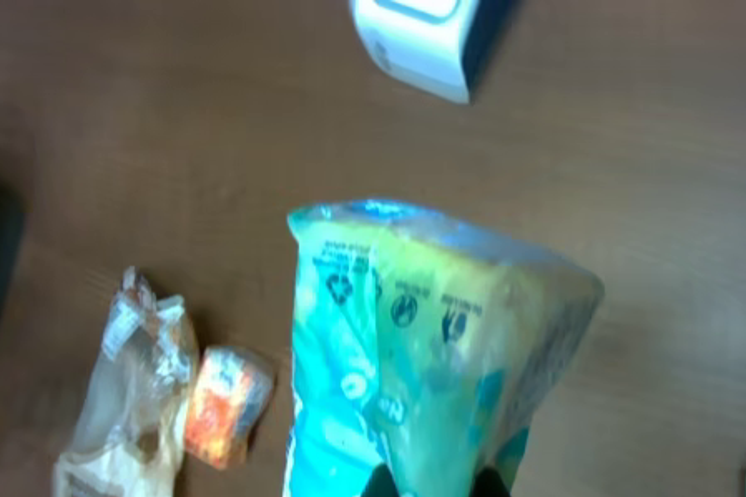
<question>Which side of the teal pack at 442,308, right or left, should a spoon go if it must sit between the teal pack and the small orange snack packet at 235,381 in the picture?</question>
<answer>Left</answer>
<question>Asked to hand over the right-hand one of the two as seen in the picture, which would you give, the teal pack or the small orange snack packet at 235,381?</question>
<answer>The teal pack</answer>
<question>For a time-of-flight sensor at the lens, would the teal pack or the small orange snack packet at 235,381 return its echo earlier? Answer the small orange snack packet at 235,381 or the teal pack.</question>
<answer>The teal pack</answer>
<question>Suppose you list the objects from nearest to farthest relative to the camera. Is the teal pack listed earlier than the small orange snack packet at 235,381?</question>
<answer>Yes</answer>
